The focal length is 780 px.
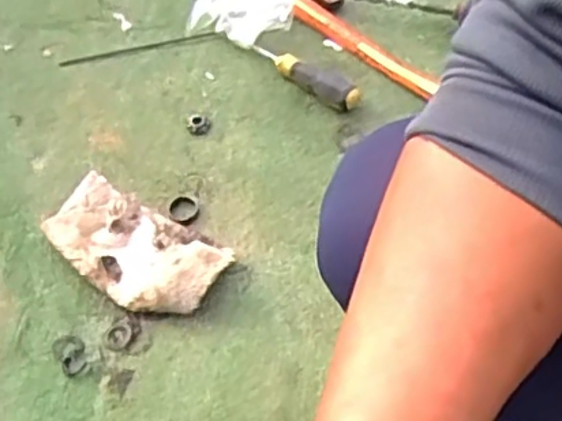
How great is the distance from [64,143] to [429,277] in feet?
2.13

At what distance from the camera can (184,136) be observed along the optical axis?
2.780ft

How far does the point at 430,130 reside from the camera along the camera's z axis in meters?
0.32

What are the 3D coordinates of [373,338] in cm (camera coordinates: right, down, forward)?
(3.3, 4.6, 28.4)

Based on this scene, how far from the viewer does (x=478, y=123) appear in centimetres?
30.4

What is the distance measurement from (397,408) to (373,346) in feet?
0.08

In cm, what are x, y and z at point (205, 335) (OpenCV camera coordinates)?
(-6.8, 11.3, 69.6)

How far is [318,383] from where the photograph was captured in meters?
0.67

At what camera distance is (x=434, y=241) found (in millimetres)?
291

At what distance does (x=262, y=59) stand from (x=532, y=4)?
0.63 metres

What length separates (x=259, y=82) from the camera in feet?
2.93

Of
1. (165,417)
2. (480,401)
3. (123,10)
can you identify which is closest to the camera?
(480,401)

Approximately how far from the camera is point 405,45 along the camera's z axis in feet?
3.02

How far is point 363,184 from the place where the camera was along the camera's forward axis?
423mm

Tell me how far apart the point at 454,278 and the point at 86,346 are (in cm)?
49.1

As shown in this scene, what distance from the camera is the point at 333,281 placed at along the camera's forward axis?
42.7cm

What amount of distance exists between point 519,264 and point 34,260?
57.8cm

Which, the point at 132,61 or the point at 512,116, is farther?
the point at 132,61

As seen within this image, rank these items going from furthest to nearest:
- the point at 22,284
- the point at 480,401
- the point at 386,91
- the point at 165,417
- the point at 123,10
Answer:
1. the point at 123,10
2. the point at 386,91
3. the point at 22,284
4. the point at 165,417
5. the point at 480,401

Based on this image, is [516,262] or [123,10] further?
[123,10]

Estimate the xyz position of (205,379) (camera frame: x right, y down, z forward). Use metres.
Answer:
(-0.066, 0.146, 0.670)

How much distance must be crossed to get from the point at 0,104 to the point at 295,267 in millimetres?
410

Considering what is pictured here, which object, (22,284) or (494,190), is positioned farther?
(22,284)
